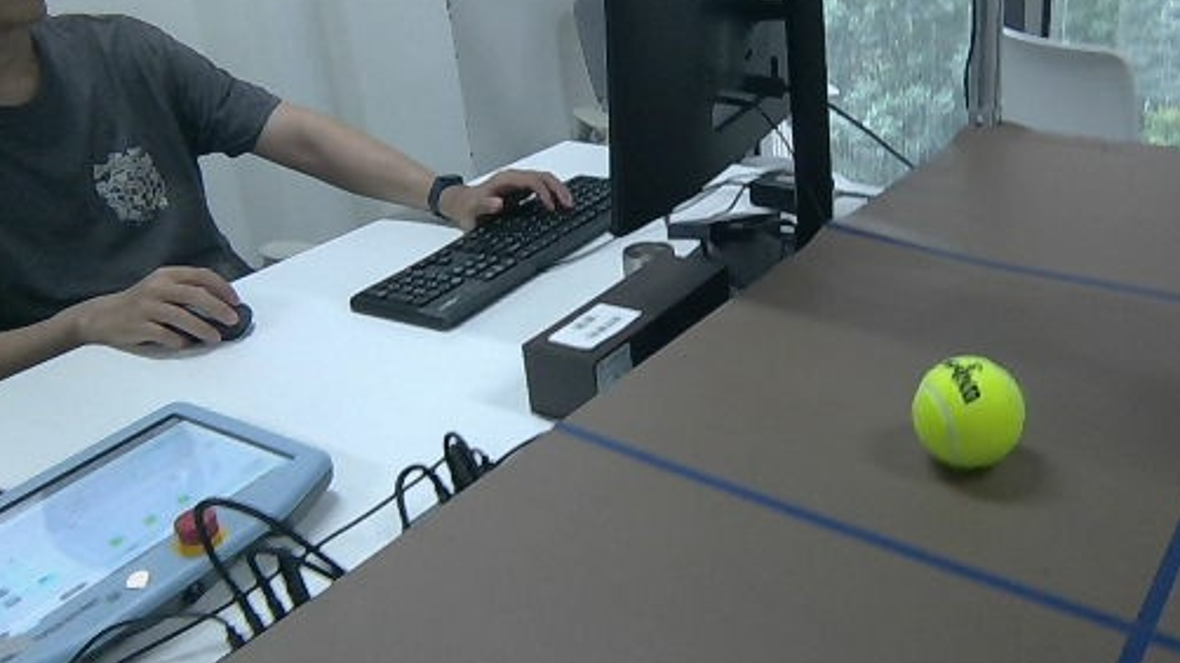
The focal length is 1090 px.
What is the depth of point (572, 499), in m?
0.683
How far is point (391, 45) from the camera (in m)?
2.318
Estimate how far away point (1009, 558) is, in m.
0.608
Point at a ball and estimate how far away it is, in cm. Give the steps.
Position in the image: (969, 400)
Opposite edges: (968, 356), (968, 469)
Apparent size = 469 - 356 = 113 px
Physical size ≈ 6.9 cm
Depth = focal length * physical size / apparent size = 1090 * 6.9 / 113 = 66.6 cm
